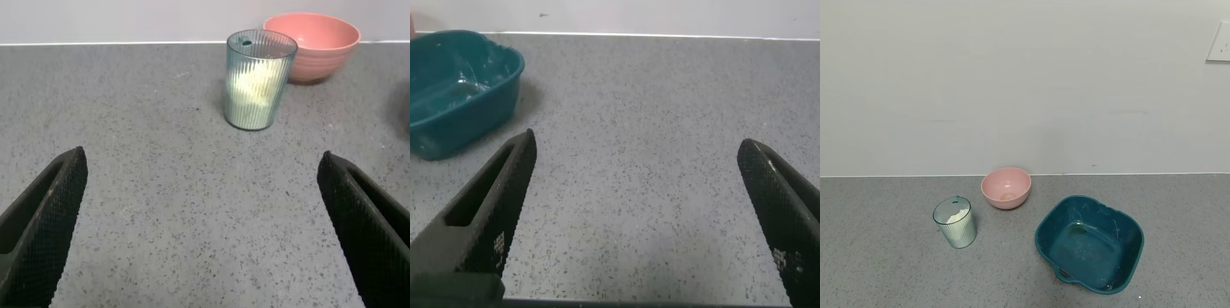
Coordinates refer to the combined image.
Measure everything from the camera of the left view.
Let me know the depth of the cup seen at (x=259, y=79). Give it in centimeters.
=> Roughly 36.7 cm from the viewpoint.
the cup seen at (x=259, y=79), width
Give it in centimeters.
=> 7.3 cm
Measure longest side of the cup seen at (x=259, y=79). Give it in centimeters.
=> I'd guess 13.1 cm.
